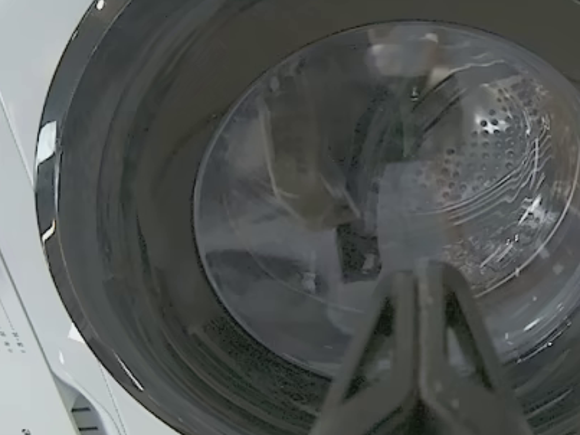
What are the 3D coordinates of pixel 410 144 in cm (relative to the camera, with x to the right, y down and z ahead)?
(8.2, -4.9, 47.4)

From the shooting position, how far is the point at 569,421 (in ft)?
1.78

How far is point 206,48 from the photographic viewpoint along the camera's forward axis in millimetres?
397

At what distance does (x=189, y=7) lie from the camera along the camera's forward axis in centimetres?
37.9

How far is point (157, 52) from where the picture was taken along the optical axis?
39.8cm

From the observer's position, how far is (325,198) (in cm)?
50.1

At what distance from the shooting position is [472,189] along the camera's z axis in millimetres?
487

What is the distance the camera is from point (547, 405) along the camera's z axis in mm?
538

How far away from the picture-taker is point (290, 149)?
477 millimetres

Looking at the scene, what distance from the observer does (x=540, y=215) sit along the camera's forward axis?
489mm
